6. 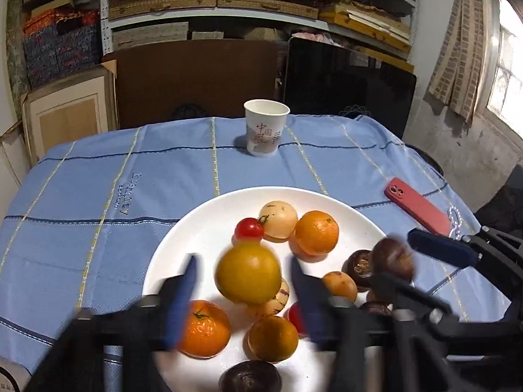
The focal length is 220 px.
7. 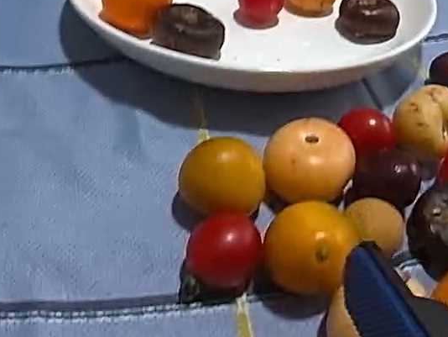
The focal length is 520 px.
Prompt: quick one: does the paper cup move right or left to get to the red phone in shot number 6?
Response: right

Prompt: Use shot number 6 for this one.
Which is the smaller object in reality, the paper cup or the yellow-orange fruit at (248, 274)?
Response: the yellow-orange fruit

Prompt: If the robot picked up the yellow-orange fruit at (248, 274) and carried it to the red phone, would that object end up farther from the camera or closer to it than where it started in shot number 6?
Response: farther

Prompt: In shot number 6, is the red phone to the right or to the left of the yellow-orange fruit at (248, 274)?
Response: right

